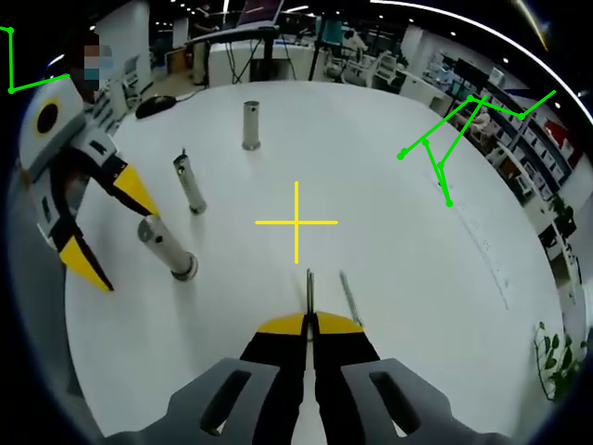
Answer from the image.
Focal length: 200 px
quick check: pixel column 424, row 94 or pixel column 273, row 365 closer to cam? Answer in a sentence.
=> Of pixel column 424, row 94 and pixel column 273, row 365, the one in front from the camera's view is pixel column 273, row 365.
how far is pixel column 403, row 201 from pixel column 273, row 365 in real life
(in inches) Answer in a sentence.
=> The straight-line distance between pixel column 273, row 365 and pixel column 403, row 201 is 9.5 inches.
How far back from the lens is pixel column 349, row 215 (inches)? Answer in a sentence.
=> The z-distance from the camera to pixel column 349, row 215 is 8.0 inches.
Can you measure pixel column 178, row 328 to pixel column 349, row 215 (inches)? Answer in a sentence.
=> The distance of pixel column 178, row 328 from pixel column 349, row 215 is about 7.6 inches.
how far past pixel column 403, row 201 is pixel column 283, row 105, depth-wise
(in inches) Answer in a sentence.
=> In this image, pixel column 283, row 105 is behind pixel column 403, row 201 by roughly 4.2 inches.
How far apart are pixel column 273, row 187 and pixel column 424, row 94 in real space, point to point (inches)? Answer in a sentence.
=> A straight line from pixel column 273, row 187 to pixel column 424, row 94 would be 136.7 inches long.
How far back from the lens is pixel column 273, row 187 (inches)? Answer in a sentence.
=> Looking through the camera, pixel column 273, row 187 is about 8.2 inches away.
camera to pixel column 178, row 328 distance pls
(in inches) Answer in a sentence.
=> The camera's distance to pixel column 178, row 328 comes out to 4.5 inches.
